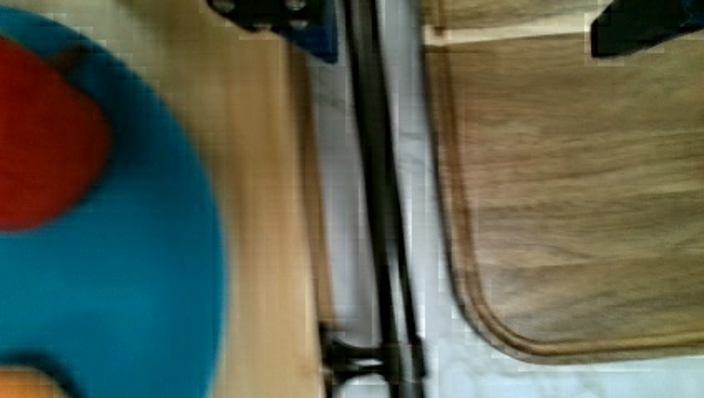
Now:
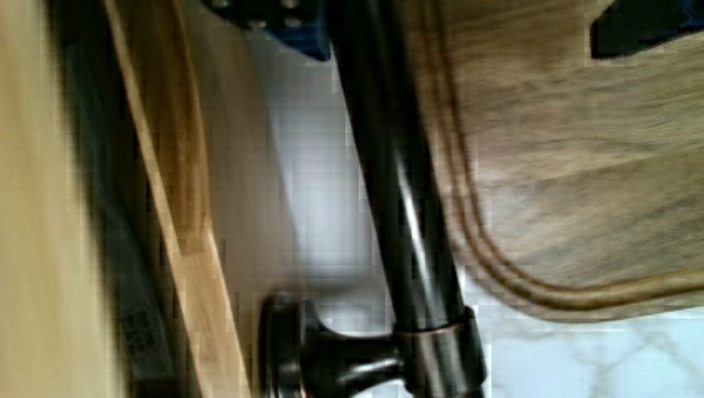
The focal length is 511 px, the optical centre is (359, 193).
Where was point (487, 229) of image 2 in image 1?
[483, 295]
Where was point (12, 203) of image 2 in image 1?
[266, 236]
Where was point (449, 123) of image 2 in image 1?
[462, 224]
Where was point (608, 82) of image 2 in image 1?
[561, 211]
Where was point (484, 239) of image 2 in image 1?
[481, 301]
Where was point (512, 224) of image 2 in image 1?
[499, 294]
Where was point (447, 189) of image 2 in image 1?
[458, 266]
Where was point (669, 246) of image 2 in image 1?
[598, 319]
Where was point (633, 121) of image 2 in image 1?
[576, 237]
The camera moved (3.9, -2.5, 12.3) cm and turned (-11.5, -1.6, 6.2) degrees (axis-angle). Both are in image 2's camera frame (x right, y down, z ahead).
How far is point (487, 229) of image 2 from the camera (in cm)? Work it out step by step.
In image 1: (483, 295)
Lens distortion: small
With the camera's turn undone = (483, 295) rotated by (11.5, 1.6, -6.2) degrees = (501, 177)
Shift in y = 177 - 229 = -52 px
Pixels from centre = 177 - 193 = -16 px
Depth = (focal length * move down - pixels from centre * move ahead) / shift = (511 * (-2.5) - (-16) * 12.3) / (-52) = (-1277.5 - (-196.8)) / (-52) = -1080.7 / (-52) = 20.8 cm
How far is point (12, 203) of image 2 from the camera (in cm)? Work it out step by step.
In image 1: (266, 236)
Lens distortion: small
With the camera's turn undone = (266, 236) rotated by (11.5, 1.6, -6.2) degrees = (280, 142)
Shift in x = 280 - 12 = 268 px
Pixels from centre = 280 - 359 = -79 px
Depth = (focal length * move right - pixels from centre * move ahead) / shift = (511 * 3.9 - (-79) * 12.3) / 268 = (1992.9 - (-971.7)) / 268 = 2964.6 / 268 = 11.1 cm
